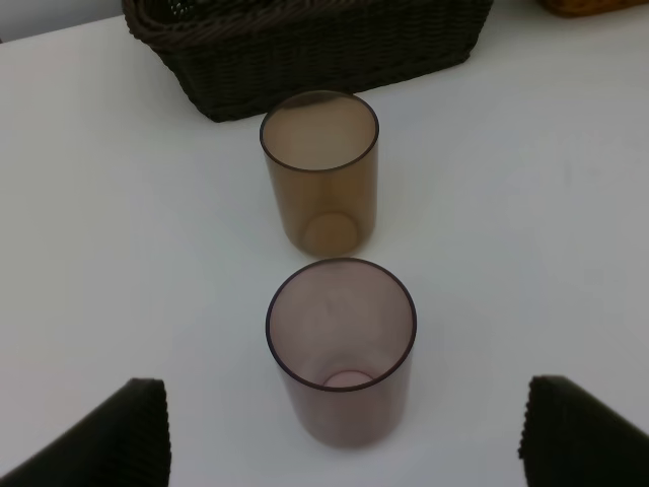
Q: left/right distance from the fingertips to the dark basket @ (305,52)
Answer in a sentence.
A: The side-to-side move that centers the gripper on the dark basket is 0.8 in left.
Q: Given the gripper's current pointing direction, how far ahead of the fingertips is the dark basket? Answer in a sentence.
A: The fingertips would draw even with the dark basket after a forward move of 15.1 in.
Q: To point my fingers straight at the dark basket, up or down in my image? Answer in a sentence.
A: In the camera picture, the vertical way to aim at the dark basket is up.
